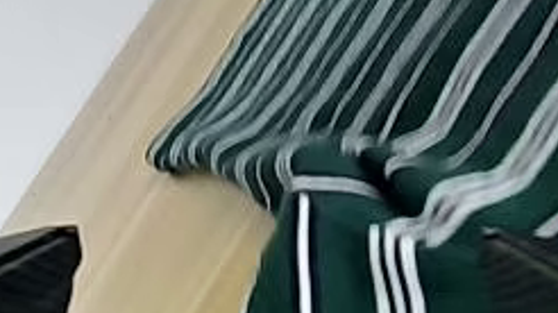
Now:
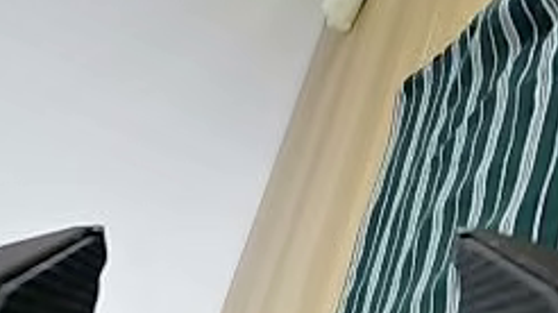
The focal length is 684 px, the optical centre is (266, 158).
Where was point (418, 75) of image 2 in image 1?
out of view
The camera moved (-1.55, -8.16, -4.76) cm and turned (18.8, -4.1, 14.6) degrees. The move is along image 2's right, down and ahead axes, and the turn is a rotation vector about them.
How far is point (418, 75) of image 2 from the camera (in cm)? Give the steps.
Same point in image 1: out of view, so can't triangulate
Depth by eye ≈ 42.8 cm
